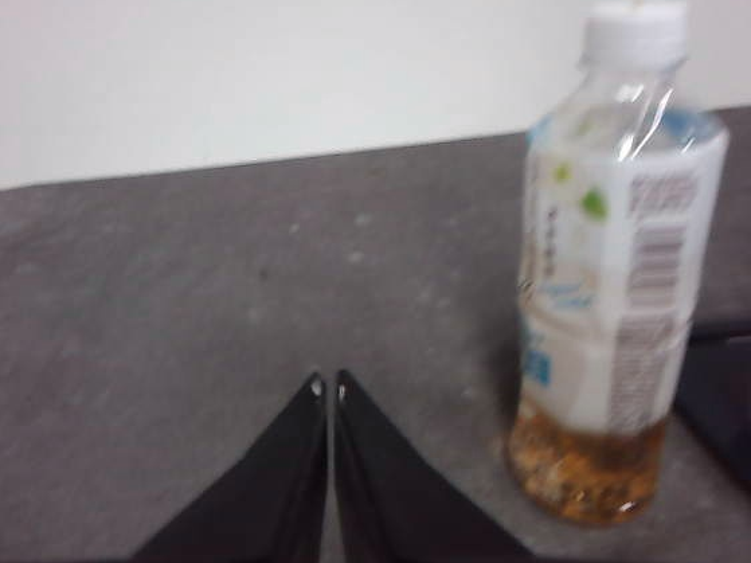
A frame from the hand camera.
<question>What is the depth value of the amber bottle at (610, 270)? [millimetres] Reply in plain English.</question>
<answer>Relative to the camera, the amber bottle at (610, 270) sits at a depth of 211 millimetres.</answer>
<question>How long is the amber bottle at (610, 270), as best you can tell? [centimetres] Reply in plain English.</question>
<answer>At its longest, the amber bottle at (610, 270) measures roughly 20.8 centimetres.</answer>
